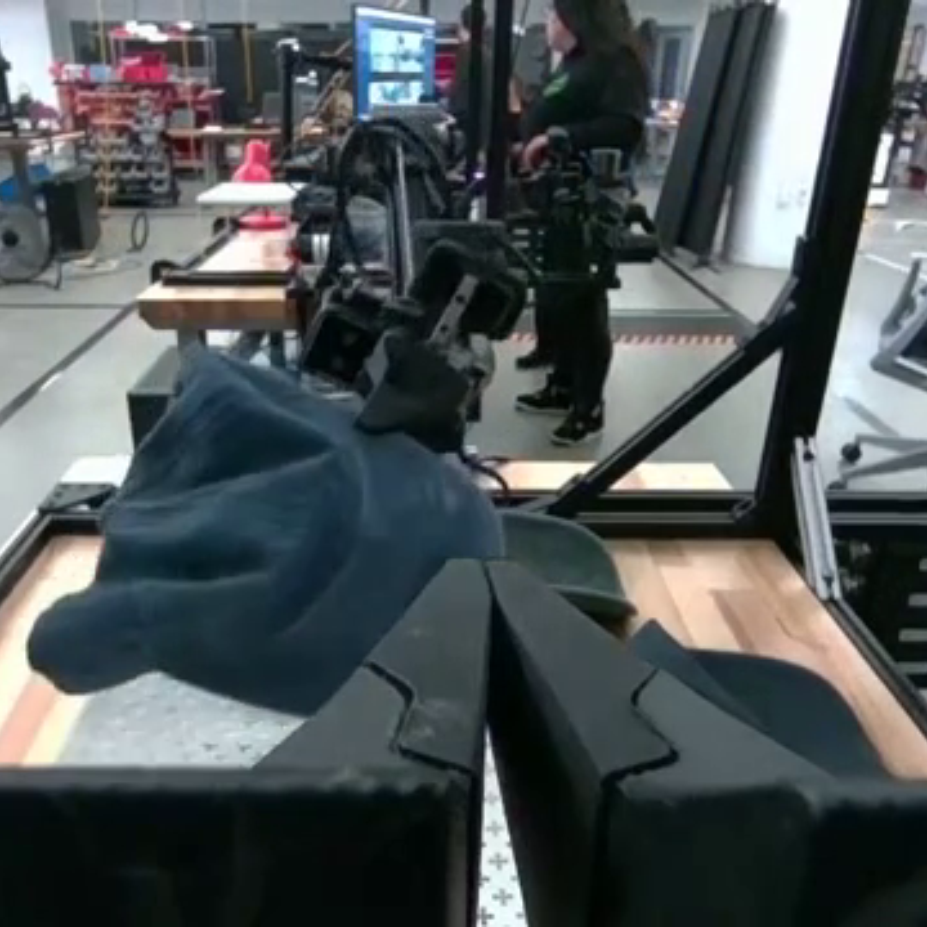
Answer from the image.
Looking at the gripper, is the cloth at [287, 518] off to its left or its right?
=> Left
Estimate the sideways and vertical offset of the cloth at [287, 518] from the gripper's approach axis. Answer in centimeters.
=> 7 cm left, 9 cm down
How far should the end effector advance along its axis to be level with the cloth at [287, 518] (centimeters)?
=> 25 cm
